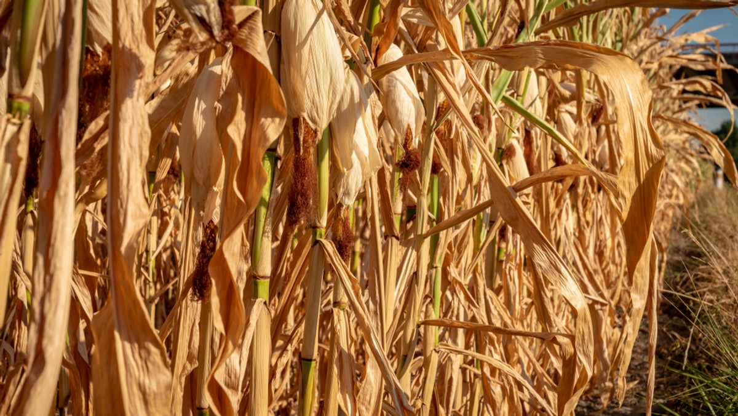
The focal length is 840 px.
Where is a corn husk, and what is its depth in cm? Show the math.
Position in the image: (203, 146)
Edges: (203, 223), (207, 66)
Span in the image = sqrt((207 - 203)**2 + (223 - 66)**2) = 157 px
Physical span ~ 22.0 cm
Depth = focal length * physical span / span in the image = 840 * 22.0 / 157 = 117.7 cm
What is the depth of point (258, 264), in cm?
125.3
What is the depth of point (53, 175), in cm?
96.2
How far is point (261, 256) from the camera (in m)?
1.254
